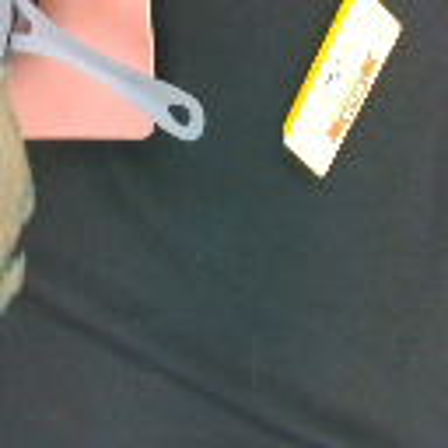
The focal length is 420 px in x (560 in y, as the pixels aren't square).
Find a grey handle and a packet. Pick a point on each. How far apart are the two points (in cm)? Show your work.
Grey handle: at (124, 89), depth ≈ 20.5 cm
Packet: at (341, 85), depth ≈ 27.1 cm
Offset in the image plane ≈ 12.3 cm
Depth offset = 27.1 − 20.5 = 6.6 cm
Straight-line distance = √(offset in the image plane² + depth offset²) = √(12.3² + 6.6²) = 14.0 cm
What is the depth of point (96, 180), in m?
0.299
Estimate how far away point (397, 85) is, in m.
0.287
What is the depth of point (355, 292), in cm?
33.2
